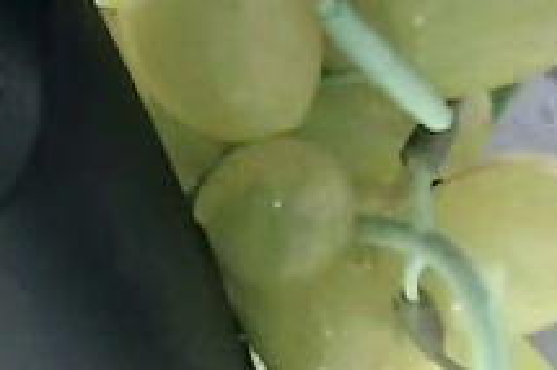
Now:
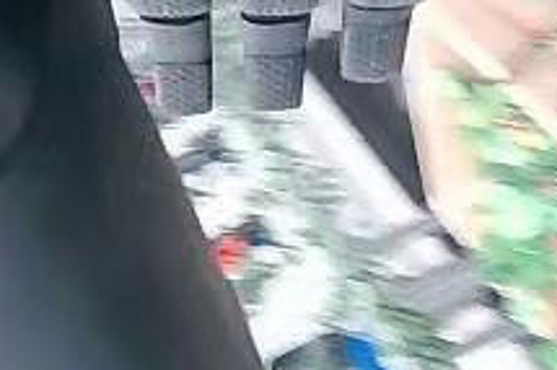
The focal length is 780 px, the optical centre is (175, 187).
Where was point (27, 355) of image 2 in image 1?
moved
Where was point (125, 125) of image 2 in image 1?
on the gripper
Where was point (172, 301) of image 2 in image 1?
on the gripper
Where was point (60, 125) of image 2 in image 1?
on the gripper
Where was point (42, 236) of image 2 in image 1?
on the gripper
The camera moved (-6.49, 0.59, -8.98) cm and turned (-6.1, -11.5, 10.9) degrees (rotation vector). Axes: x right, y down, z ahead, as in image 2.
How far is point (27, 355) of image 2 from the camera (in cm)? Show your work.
Same point in image 1: it moved, so can't triangulate
Depth by eye ≈ 7.2 cm
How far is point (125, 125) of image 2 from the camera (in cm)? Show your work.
Same point in image 1: it moves with the camera, so can't triangulate
Depth by eye ≈ 7.9 cm
